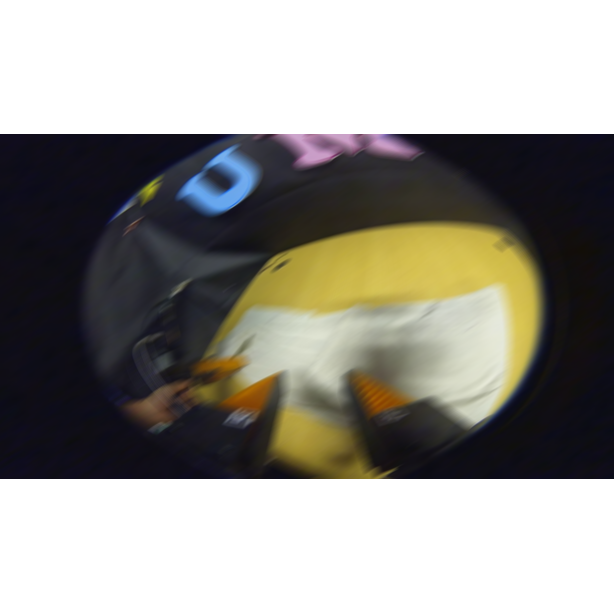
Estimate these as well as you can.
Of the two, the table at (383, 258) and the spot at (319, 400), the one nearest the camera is the spot at (319, 400).
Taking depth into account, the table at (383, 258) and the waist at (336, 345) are 12 in apart.
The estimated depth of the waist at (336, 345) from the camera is 9 in.
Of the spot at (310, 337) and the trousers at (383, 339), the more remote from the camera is the spot at (310, 337).
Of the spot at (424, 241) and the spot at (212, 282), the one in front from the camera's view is the spot at (424, 241).
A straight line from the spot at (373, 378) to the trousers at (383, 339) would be 3 in long.
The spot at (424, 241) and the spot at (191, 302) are 42 in apart.
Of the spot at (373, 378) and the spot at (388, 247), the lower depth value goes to the spot at (373, 378).
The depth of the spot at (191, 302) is 27 in.
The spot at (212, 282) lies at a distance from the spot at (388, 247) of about 32 in.
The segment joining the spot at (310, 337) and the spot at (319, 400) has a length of 6 in.
